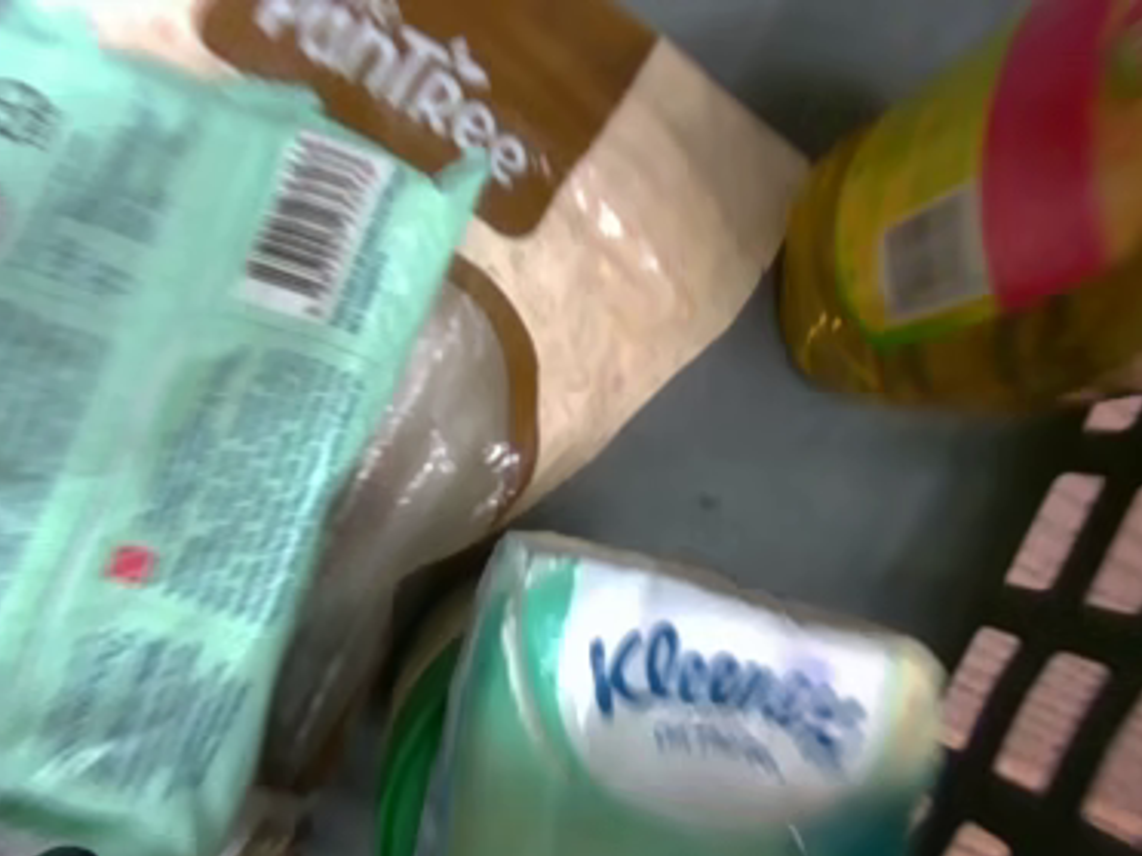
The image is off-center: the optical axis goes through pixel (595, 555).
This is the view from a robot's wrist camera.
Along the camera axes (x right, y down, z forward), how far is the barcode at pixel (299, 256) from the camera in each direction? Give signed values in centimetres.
(-4.5, -4.6, 15.3)

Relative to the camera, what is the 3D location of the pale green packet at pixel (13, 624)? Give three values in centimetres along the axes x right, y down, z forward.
(-8.3, 1.0, 14.2)

